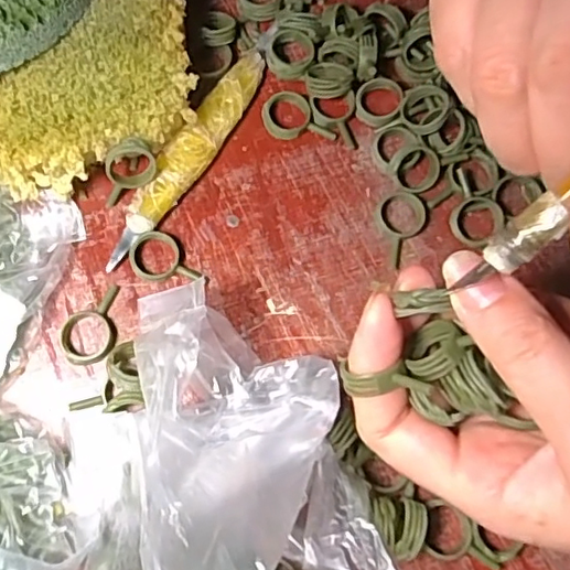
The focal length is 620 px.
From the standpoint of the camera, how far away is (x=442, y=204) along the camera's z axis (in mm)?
280

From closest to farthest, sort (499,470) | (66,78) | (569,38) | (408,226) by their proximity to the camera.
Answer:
1. (569,38)
2. (499,470)
3. (66,78)
4. (408,226)

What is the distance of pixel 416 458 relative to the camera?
20.2 centimetres

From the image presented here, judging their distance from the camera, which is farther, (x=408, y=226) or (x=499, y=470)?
(x=408, y=226)

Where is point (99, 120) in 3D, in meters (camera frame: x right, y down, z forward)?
(-0.073, -0.065, 0.236)

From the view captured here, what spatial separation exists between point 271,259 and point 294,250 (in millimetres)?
11

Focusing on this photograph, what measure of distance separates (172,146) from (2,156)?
69mm

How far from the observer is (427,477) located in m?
0.202

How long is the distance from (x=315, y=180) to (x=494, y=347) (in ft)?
0.418

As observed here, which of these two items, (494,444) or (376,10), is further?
(376,10)

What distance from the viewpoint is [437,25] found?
17.2cm

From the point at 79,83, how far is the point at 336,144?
0.373 ft

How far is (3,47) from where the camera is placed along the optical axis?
0.718 feet

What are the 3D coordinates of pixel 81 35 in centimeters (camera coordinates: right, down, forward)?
(-8.2, -9.9, 23.7)

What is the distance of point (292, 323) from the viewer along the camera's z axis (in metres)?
0.259

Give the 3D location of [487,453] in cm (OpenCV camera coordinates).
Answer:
(6.1, 5.1, 20.0)

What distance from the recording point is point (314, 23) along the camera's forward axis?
27.6cm

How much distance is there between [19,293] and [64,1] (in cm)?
11.3

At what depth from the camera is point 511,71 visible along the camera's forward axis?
0.504ft

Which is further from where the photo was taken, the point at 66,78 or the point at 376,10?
the point at 376,10

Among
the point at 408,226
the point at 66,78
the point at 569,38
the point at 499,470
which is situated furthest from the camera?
the point at 408,226

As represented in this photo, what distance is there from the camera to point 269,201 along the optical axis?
10.70 inches

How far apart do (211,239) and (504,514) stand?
5.80 inches
